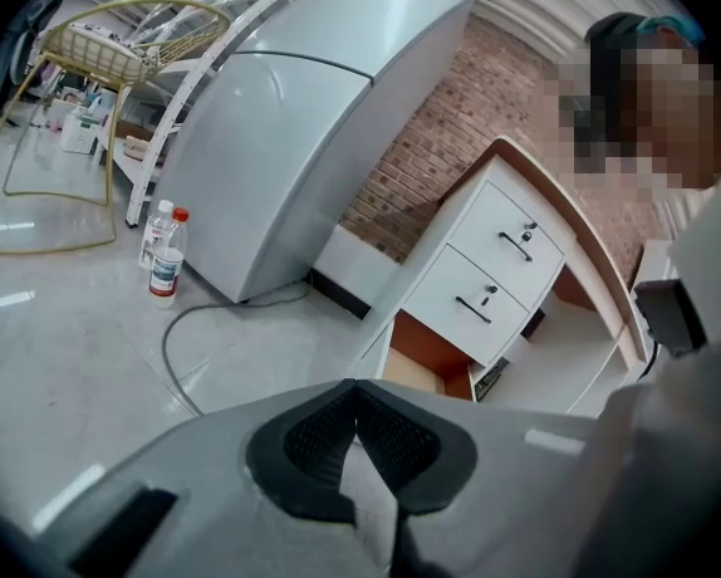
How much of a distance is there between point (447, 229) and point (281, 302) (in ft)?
1.985

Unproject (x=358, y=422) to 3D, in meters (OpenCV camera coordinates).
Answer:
(-0.001, 0.079, 0.099)

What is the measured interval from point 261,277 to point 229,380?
30.1 cm

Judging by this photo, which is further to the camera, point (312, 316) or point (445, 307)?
point (312, 316)

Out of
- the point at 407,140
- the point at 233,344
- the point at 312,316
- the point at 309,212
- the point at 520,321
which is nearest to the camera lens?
the point at 233,344

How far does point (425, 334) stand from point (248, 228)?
53.4 centimetres

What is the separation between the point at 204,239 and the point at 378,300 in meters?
0.714

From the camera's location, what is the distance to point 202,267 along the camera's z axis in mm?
426

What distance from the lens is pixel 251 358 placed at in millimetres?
391

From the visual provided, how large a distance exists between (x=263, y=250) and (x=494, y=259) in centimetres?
55.9

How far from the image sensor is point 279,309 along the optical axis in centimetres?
63.9

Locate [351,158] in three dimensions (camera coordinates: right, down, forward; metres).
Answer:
(-0.028, -0.422, 0.547)

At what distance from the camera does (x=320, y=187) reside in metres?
0.503

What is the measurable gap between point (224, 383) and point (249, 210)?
0.376m

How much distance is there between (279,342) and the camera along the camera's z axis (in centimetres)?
50.0

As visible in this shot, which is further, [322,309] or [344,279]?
[344,279]

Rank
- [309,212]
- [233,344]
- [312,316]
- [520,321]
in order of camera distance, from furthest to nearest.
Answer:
[312,316]
[309,212]
[520,321]
[233,344]

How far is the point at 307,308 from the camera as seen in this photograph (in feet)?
2.528

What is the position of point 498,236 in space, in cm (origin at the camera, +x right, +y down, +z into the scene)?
(32.8, -12.4, 39.2)

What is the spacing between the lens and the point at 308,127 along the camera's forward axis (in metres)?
0.334

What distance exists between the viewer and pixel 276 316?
59.9cm

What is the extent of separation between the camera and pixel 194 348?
0.307m

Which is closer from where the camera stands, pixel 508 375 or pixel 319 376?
pixel 319 376
